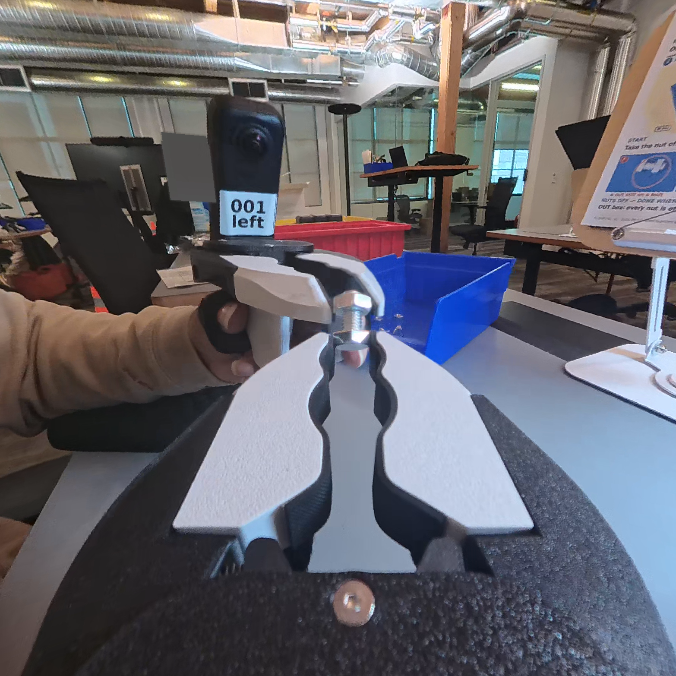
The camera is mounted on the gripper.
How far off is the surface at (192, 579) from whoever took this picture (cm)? About 5 cm from the camera.
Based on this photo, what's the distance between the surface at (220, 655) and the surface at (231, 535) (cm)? Roughly 2 cm.
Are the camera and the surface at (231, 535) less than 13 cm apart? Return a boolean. True
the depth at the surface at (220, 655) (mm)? Roughly 43 mm.
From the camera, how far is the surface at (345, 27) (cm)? 472 cm.
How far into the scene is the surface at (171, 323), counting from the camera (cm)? Around 30 cm.
